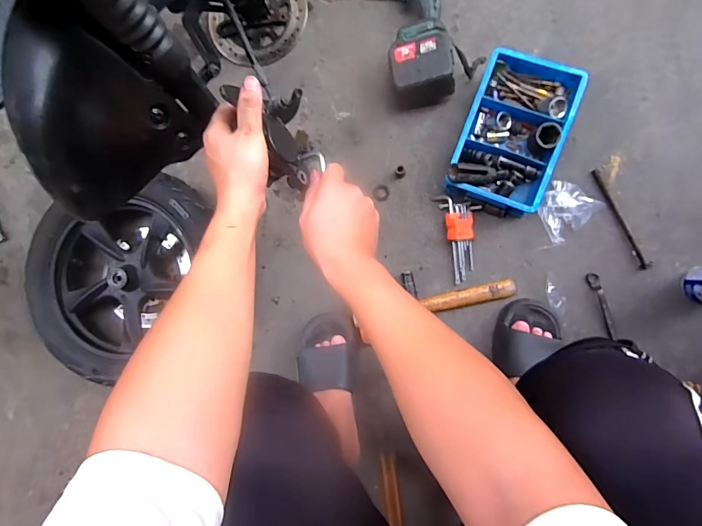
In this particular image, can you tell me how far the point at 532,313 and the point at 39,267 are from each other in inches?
37.59

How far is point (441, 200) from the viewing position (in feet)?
2.616

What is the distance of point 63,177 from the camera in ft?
1.435

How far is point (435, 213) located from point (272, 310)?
38.2cm

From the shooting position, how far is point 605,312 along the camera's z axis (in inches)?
28.83

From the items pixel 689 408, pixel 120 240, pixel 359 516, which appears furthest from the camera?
pixel 120 240

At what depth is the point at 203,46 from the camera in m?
0.432

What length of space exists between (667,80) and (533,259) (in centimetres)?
38.8

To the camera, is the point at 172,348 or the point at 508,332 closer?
the point at 172,348

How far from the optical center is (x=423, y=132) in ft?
2.630

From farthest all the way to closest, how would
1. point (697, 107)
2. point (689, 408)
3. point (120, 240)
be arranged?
point (120, 240) → point (697, 107) → point (689, 408)

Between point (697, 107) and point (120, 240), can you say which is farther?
point (120, 240)

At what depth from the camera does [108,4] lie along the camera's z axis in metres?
0.342

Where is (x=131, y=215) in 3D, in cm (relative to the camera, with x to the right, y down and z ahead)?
(-45.6, -9.8, 85.0)

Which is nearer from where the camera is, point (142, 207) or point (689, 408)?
point (689, 408)

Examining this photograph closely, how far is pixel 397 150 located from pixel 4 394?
104.6 centimetres

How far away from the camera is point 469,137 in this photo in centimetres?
77.0

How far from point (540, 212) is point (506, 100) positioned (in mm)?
220

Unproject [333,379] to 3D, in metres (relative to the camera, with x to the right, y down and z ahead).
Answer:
(-0.034, 0.222, 0.779)

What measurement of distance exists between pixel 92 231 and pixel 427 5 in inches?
30.70

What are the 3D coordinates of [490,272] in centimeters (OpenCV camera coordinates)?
(26.7, 1.8, 77.9)

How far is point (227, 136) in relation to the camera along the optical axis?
413 mm

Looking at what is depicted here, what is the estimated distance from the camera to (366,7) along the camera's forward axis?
0.800 meters
